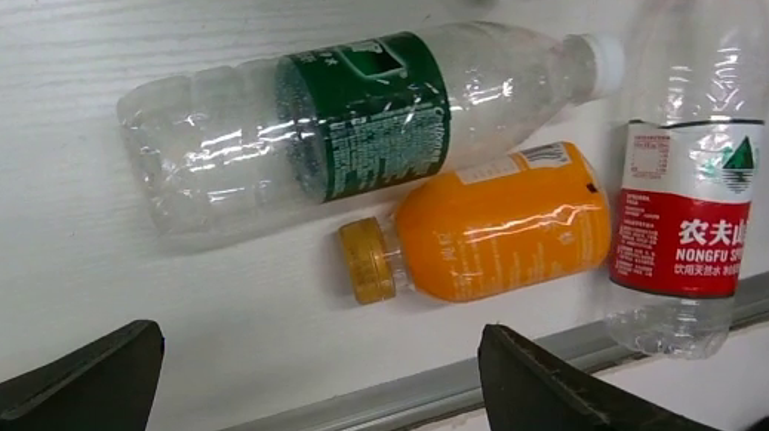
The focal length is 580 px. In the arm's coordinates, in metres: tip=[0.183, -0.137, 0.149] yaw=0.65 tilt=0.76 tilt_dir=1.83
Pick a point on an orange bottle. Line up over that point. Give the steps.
Orange bottle: at (516, 221)
Where the gripper would land: (231, 251)
Offset right in the image ≈ 0.112 m
Offset up in the image ≈ 0.017 m
Image right, in the arm's axes = (cos(yaw), sin(yaw)) = (cos(0.65), sin(0.65)) = (0.796, 0.605)
Image up, in the arm's axes = (-sin(yaw), cos(yaw)) = (-0.605, 0.796)
Move = offset right × image right + offset up × image up = 0.112 × (0.796, 0.605) + 0.017 × (-0.605, 0.796) = (0.079, 0.081) m
Goal = tip + move = (0.183, -0.137) + (0.079, 0.081) = (0.262, -0.056) m
Distance to move = √(0.079² + 0.081²) = 0.113 m
Lined up before the move (within 0.02 m)? 0.113 ≥ 0.02, so no
